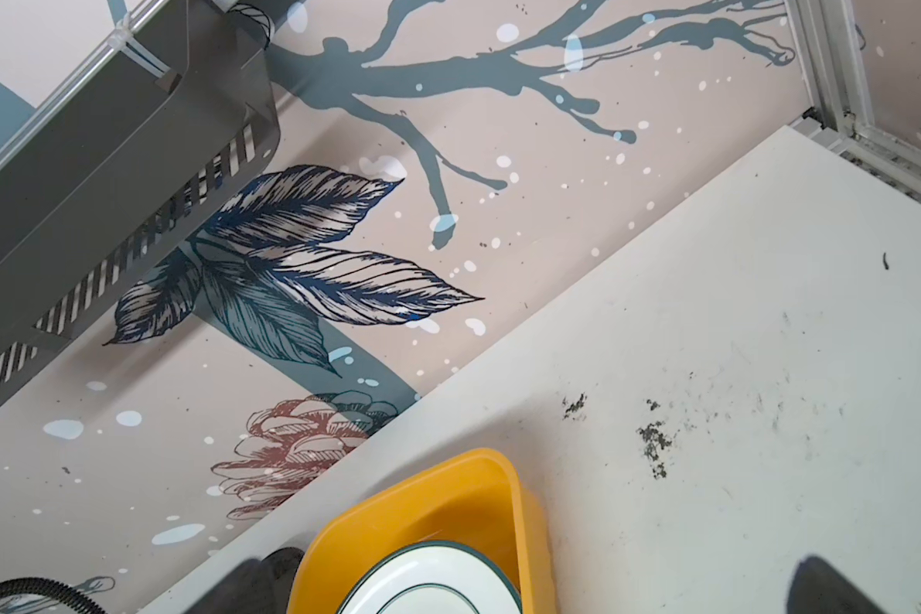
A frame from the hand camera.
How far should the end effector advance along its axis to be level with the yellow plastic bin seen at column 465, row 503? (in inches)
11.0 inches.
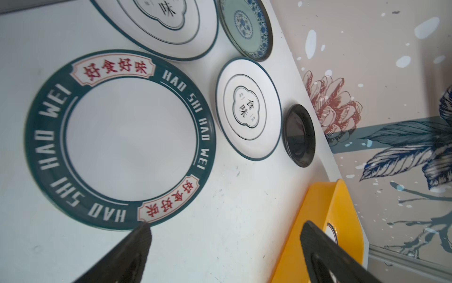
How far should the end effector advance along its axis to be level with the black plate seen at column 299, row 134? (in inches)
12.5 inches.
